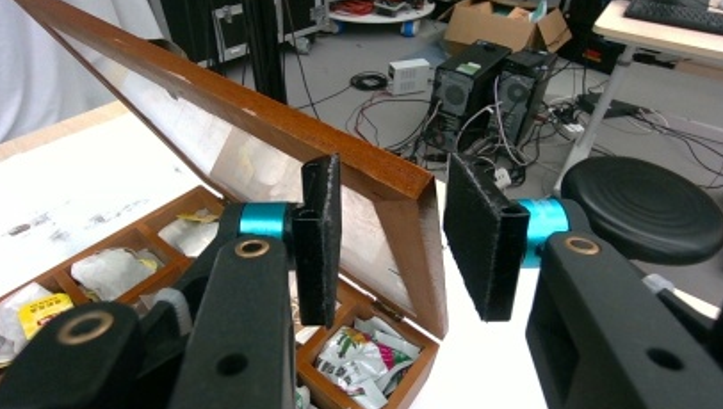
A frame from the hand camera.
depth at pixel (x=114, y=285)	28 cm
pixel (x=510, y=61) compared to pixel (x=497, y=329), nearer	Pixel (x=497, y=329)
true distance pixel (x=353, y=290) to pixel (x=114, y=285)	17 cm
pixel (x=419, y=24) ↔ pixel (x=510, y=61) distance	150 cm
